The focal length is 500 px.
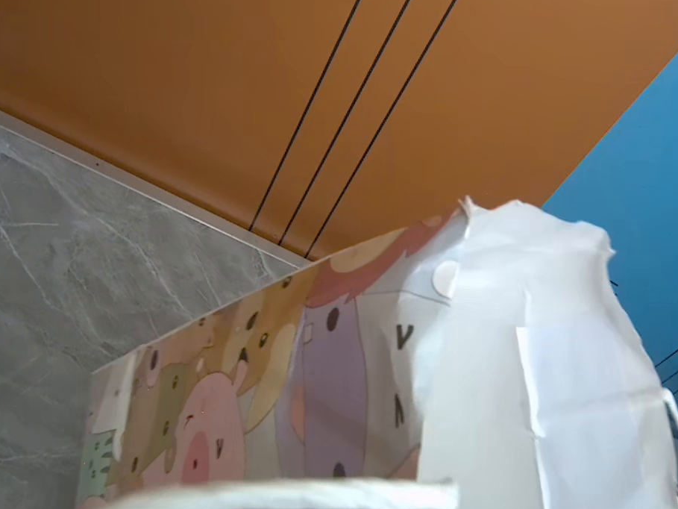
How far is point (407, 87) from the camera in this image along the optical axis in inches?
19.65

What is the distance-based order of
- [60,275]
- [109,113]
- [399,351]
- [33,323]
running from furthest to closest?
[109,113] → [60,275] → [33,323] → [399,351]

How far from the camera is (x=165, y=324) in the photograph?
1.485 feet

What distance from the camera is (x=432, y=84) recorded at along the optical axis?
0.495 metres

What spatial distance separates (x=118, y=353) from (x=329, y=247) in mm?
275

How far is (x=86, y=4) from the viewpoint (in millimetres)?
490

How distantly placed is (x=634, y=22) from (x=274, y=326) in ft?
1.472

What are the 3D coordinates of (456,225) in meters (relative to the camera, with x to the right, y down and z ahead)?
(0.030, -0.007, 0.126)

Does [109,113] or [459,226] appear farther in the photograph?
[109,113]

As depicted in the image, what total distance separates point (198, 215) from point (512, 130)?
0.341 metres

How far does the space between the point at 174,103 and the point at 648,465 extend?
0.509 m

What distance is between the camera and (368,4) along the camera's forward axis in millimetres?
462

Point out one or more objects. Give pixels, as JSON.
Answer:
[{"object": "white paper bag", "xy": [493, 469]}]

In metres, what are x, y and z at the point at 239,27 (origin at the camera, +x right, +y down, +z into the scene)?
(-0.087, -0.192, 0.486)

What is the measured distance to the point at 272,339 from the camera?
0.567ft

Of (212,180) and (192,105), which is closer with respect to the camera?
(192,105)

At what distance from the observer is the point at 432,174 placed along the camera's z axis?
21.64 inches

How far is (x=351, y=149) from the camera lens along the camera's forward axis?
21.39 inches
